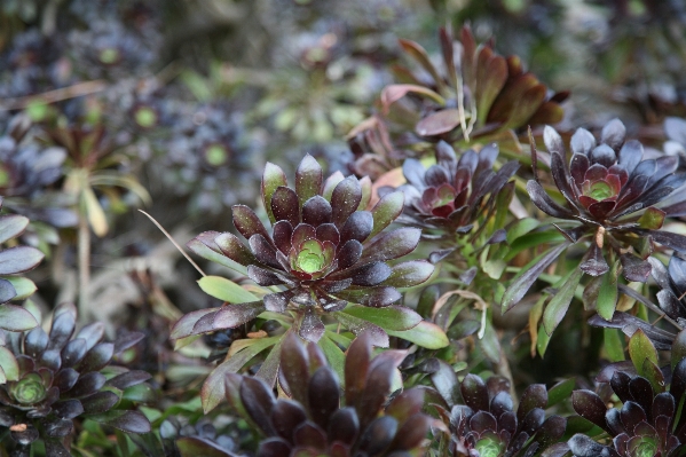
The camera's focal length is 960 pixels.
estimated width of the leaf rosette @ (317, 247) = 140 mm
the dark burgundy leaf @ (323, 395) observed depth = 505 mm
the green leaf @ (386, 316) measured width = 15 mm
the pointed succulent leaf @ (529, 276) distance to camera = 630 mm
